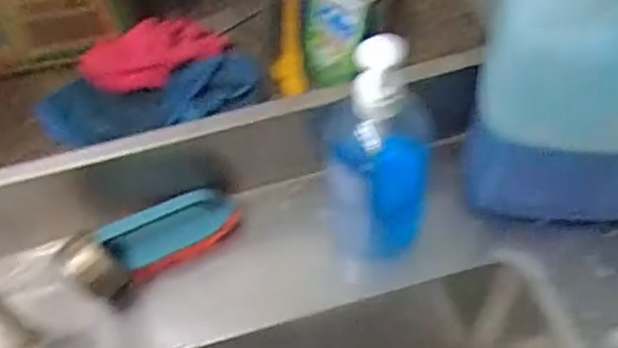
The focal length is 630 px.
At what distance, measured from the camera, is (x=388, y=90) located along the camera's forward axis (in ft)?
1.549

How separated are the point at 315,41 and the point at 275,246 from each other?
0.241 m

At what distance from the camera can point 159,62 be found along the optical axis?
2.328 ft

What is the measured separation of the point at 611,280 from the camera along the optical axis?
62.4 cm

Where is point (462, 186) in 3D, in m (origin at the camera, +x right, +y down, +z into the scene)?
(0.159, 0.013, 0.654)

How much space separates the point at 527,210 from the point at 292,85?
0.295 m

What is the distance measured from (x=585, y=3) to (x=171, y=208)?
1.365 feet

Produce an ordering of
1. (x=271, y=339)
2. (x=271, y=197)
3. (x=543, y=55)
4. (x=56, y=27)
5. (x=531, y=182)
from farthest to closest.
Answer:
(x=271, y=339), (x=56, y=27), (x=271, y=197), (x=531, y=182), (x=543, y=55)

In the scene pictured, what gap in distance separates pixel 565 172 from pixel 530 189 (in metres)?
0.038

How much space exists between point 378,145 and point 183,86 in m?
0.279

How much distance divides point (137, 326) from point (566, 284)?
0.422 meters

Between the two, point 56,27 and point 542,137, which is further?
point 56,27

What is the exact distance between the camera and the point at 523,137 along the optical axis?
1.749 ft

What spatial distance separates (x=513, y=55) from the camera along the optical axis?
50.3 centimetres

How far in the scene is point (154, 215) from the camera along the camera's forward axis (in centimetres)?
62.9

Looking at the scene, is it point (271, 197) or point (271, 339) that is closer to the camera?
point (271, 197)

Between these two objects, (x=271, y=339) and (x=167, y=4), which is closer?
(x=167, y=4)

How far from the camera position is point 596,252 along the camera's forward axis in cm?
63.1

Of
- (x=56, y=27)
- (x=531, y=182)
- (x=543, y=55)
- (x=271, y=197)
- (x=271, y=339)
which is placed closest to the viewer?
(x=543, y=55)

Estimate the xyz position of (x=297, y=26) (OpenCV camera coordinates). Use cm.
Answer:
(-1.4, -18.0, 76.9)

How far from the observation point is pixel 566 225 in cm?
63.8

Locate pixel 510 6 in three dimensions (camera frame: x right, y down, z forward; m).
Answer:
(0.156, -0.130, 0.488)

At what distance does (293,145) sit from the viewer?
2.178ft
